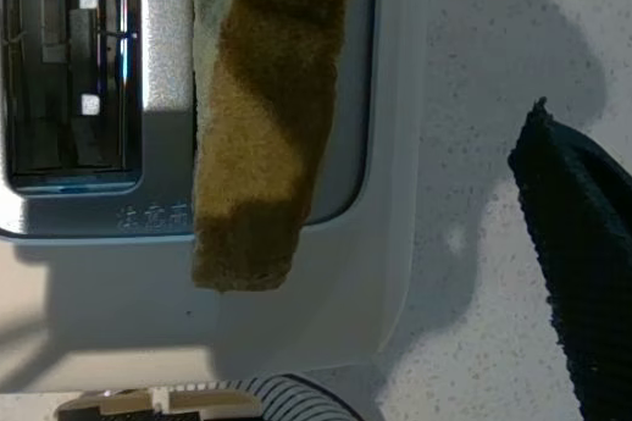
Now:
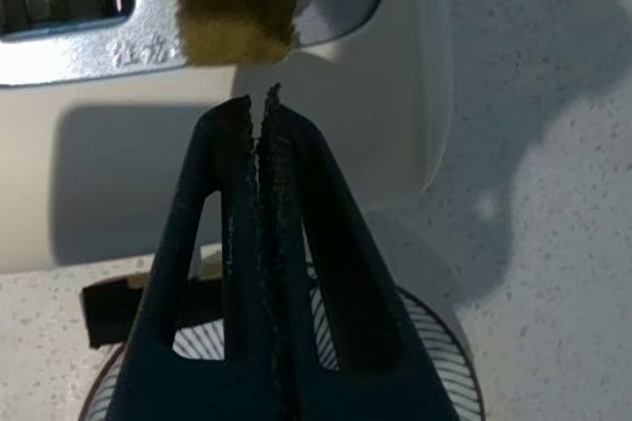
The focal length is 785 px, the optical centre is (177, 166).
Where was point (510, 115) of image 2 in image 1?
[457, 243]
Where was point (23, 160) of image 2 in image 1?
[23, 302]
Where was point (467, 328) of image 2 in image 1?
out of view
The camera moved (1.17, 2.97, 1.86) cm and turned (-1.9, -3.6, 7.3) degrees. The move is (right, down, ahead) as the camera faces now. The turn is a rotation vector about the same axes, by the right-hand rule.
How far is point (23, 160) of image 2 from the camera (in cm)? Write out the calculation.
Same point in image 1: (23, 302)
Lens distortion: small
With the camera's turn undone = (23, 302) rotated by (1.9, 3.6, -7.3) degrees = (91, 289)
Shift in y = 289 − 160 = 129 px
Pixels from centre = 289 − 166 = 123 px
Depth = (focal length × move down − pixels from centre × move ahead) / shift = (785 × 2.97 − 123 × 1.86) / 129 = (2331.45 − 228.78) / 129 = 2102.67 / 129 = 16.3 cm
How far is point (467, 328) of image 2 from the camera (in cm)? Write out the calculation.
Same point in image 1: out of view, so can't triangulate
Depth ≈ 37.7 cm
